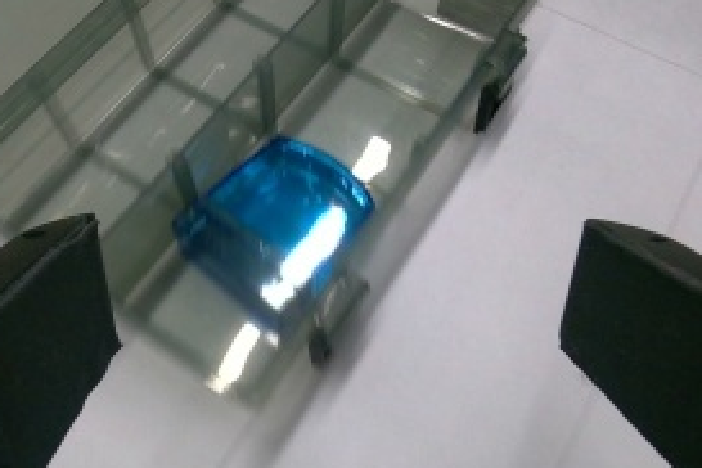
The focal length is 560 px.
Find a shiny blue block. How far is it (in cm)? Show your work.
Location: (266, 232)
Edges: (225, 285), (338, 162)
Apparent size = sqrt((338 - 225)^2 + (285 - 162)^2) = 167 px
Actual size ≈ 6.1 cm
Distance from the camera = focal length * actual size / apparent size = 560 * 6.1 / 167 = 20.5 cm
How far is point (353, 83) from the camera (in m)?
0.24
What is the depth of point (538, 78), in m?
0.24
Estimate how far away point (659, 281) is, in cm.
7.7
